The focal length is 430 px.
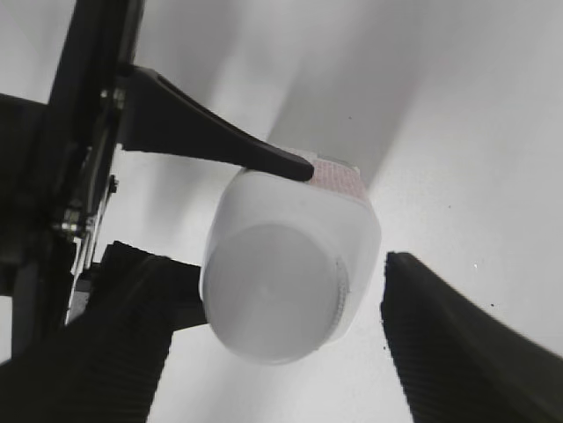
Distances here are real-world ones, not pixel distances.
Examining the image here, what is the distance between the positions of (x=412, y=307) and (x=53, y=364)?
73 mm

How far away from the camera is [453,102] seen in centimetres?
24.0

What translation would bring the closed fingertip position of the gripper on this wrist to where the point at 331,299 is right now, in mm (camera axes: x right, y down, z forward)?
(15, 4, 1)

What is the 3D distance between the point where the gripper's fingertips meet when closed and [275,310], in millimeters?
8

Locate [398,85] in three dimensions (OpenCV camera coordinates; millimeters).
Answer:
(65, -62, 243)

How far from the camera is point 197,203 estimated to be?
28.1 centimetres

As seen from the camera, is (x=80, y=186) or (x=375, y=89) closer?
(x=80, y=186)

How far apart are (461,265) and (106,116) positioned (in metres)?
0.210

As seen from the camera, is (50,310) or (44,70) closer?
(50,310)

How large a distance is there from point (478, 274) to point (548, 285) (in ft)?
0.123

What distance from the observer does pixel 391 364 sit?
0.905 ft

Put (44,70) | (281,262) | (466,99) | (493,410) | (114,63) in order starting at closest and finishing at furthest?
(493,410) → (281,262) → (114,63) → (466,99) → (44,70)

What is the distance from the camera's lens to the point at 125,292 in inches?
3.73

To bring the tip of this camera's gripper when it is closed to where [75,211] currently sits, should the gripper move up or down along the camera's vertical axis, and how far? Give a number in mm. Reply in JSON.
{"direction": "up", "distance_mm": 21}

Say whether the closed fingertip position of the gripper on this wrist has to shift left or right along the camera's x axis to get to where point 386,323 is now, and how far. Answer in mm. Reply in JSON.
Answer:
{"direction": "right", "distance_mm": 29}

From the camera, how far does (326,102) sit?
252mm

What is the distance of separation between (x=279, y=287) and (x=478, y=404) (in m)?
0.063

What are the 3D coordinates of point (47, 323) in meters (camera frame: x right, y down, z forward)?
(-0.087, 0.047, 0.161)

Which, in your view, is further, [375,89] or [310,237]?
[375,89]

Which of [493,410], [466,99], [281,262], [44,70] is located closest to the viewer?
[493,410]

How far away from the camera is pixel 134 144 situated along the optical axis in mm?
144

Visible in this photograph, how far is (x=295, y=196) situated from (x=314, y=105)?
120 mm

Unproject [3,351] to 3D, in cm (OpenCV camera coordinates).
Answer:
(-20.5, 11.4, 31.8)

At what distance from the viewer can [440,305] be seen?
0.293 ft

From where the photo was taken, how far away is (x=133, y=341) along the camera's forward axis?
92mm

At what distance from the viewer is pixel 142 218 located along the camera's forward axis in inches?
11.44

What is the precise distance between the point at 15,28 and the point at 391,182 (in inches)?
9.96
